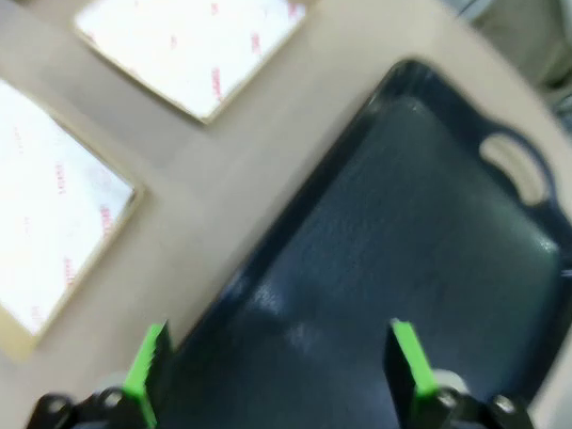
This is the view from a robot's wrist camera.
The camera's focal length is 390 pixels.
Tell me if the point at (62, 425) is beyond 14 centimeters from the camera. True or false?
False
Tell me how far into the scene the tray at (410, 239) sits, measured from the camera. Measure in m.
The camera is 0.281 meters from the tray at (410, 239).
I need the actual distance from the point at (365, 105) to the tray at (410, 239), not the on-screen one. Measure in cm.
I get 10.4 centimeters.
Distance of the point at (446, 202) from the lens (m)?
I'd estimate 0.291 meters.
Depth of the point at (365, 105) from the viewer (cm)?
Looks like 25.7 centimeters.
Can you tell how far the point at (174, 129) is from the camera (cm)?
I'd estimate 25.9 centimeters.
